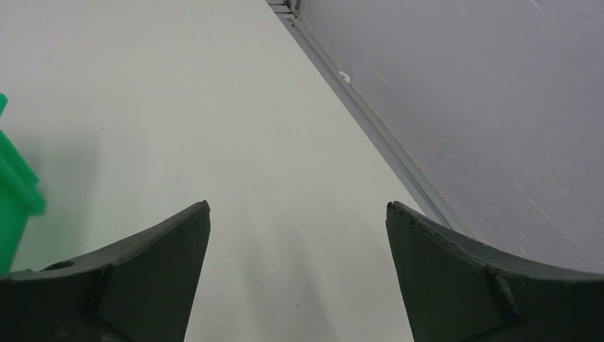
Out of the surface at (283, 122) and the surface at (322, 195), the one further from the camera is the surface at (283, 122).
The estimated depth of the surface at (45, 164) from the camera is 24.1 centimetres.
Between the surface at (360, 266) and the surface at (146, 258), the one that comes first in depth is the surface at (146, 258).
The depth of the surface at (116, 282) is 7.3 centimetres.
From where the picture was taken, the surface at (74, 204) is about 22.7 centimetres away.
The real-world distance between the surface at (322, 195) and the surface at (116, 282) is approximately 22.1 centimetres.
